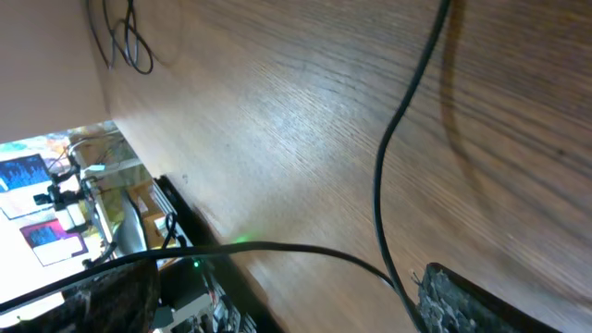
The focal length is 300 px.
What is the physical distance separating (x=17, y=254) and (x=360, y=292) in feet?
9.05

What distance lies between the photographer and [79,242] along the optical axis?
2270 millimetres

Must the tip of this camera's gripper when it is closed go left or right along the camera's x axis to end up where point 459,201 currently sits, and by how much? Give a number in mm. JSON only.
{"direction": "right", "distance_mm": 84}

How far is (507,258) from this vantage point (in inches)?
5.59

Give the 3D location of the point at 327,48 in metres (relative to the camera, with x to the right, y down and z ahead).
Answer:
(0.021, -0.071, 0.182)

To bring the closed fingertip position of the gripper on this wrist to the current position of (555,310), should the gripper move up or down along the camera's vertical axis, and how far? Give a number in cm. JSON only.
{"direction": "down", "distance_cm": 3.0}

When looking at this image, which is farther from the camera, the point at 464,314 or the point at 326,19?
the point at 326,19

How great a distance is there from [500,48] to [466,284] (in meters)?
0.10

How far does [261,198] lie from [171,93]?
0.666ft

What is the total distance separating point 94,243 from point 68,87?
2.10m

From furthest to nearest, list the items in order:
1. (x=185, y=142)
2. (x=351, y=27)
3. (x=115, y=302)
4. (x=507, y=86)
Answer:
(x=185, y=142) → (x=351, y=27) → (x=507, y=86) → (x=115, y=302)

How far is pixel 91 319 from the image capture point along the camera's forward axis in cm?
6.3

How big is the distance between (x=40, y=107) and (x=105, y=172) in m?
1.70

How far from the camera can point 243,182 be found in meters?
0.32

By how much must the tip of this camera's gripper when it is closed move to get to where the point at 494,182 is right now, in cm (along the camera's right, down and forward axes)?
(9.2, -2.7, 4.1)

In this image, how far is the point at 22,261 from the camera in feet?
6.95

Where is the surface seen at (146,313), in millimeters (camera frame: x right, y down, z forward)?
(-43, 43, 87)

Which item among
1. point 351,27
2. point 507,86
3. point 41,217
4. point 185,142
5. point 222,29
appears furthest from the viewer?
point 41,217

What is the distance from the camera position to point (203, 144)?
14.66 inches

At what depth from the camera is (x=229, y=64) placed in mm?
269

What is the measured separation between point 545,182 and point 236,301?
1.209 ft

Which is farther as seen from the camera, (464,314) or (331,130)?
(331,130)

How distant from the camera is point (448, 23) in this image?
0.425 feet

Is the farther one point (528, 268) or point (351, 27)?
point (351, 27)

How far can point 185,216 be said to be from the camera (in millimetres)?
493

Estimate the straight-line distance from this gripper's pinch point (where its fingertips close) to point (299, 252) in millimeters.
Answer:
194

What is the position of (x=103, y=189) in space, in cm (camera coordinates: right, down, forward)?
(-132.5, 16.4, 207.5)
